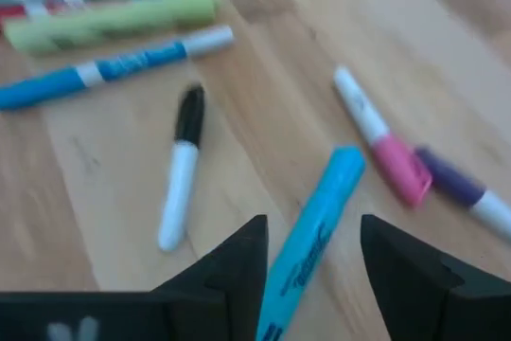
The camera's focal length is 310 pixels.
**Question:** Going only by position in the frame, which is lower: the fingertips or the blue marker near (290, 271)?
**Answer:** the blue marker near (290, 271)

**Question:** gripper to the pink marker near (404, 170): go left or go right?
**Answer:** right

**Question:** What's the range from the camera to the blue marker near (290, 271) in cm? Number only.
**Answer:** 12.4

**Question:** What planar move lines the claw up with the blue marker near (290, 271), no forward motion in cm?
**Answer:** left: 0.8, down: 2.6

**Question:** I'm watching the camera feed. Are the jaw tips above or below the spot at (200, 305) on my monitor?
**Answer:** above

